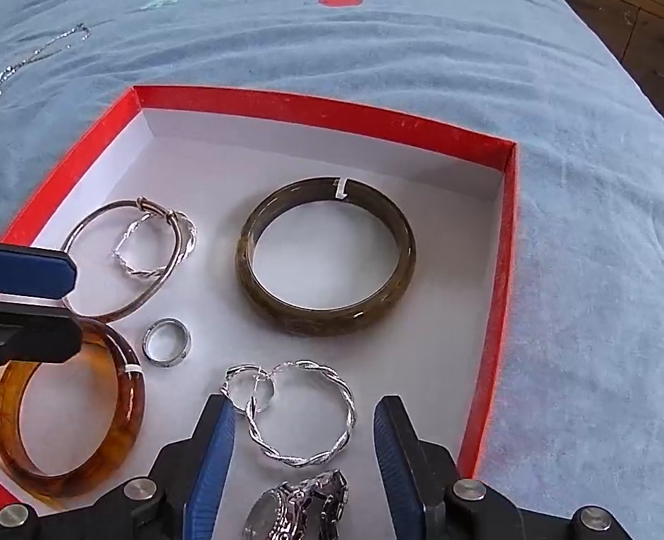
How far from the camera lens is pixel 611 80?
1.030ft

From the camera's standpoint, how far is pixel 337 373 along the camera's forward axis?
0.153 m

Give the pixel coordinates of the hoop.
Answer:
(302, 421)

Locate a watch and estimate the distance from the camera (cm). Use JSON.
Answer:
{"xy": [294, 520], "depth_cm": 11.3}

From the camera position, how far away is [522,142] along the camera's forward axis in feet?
0.740

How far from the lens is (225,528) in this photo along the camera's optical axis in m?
0.123

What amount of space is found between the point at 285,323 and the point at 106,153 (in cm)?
13.8

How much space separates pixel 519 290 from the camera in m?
0.169

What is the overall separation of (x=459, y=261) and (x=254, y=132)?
119mm

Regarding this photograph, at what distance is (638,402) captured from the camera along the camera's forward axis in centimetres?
13.7

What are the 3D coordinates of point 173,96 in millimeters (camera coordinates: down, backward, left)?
(-93, -206, 83)

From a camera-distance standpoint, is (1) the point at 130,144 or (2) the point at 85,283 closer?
(2) the point at 85,283

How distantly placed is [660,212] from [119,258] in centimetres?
29.7

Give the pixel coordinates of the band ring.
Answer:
(166, 342)

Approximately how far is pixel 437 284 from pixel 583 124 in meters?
0.184

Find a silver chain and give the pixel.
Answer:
(34, 58)

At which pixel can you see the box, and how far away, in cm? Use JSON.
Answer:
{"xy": [323, 108], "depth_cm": 18.9}

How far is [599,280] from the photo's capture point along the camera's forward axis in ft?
0.562

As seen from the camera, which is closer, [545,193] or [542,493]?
[542,493]

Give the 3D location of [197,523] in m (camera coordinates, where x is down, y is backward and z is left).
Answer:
(0.048, -0.069, 0.025)

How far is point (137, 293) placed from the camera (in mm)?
176

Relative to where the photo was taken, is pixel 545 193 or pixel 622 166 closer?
pixel 545 193
